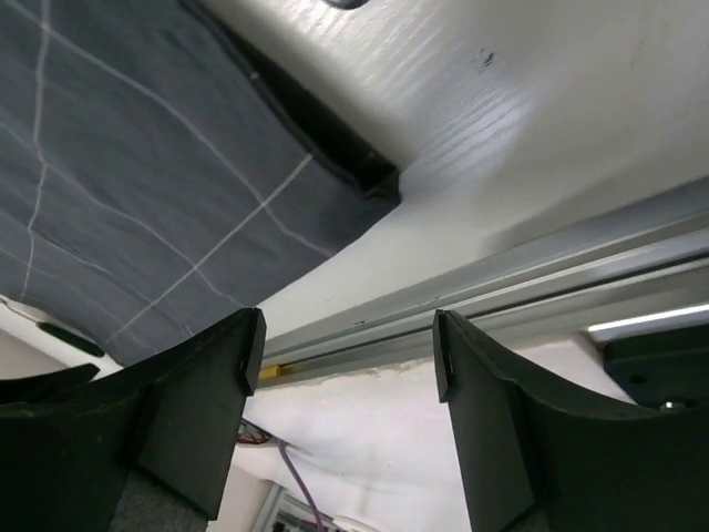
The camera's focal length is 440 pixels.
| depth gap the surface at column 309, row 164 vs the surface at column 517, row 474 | 6 centimetres |
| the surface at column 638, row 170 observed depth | 12 centimetres |
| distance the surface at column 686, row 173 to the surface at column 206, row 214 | 18 centimetres |
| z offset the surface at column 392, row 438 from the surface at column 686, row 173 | 24 centimetres |
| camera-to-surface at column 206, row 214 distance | 19 centimetres |
